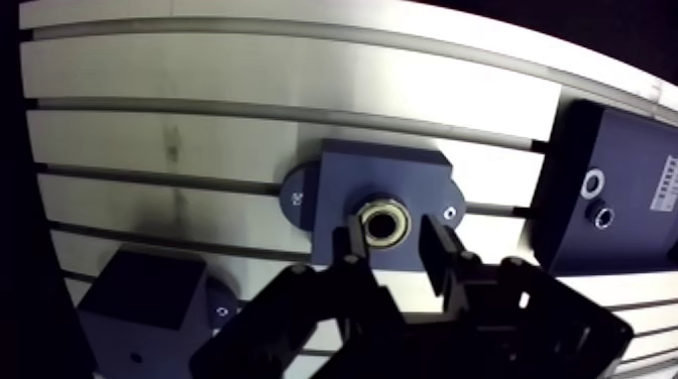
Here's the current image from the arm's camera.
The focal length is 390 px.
> How far is pixel <512, 199> from where the picture was taken?
Approx. 246 millimetres.
> Camera-to-dark blue-grey flanged housing block at <378, 197> range?
Approx. 217 millimetres.
> what depth is pixel <476, 181> at
Approx. 242 millimetres.
> Distance of pixel <265, 26> from camera < 400 millimetres? Yes or no?
Yes.
> Find which of pixel <423, 278> and pixel <225, 136> lies farther from the camera.
Pixel <423, 278>.
> What is the depth value of pixel <586, 269>?
Approx. 247 millimetres.
> distance from camera to pixel <204, 147>?
Approx. 230 millimetres.
